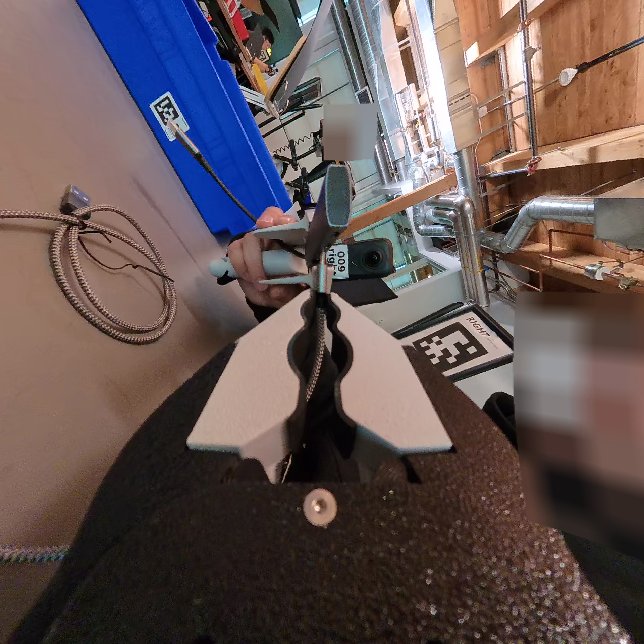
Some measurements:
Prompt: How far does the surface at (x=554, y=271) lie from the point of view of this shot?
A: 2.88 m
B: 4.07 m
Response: A: 2.88 m

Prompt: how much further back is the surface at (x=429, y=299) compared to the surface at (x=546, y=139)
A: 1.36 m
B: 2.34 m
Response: A: 1.36 m

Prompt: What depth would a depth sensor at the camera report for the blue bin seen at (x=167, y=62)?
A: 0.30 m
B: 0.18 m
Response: A: 0.30 m

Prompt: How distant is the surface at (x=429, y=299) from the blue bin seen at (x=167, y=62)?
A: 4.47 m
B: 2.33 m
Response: A: 4.47 m

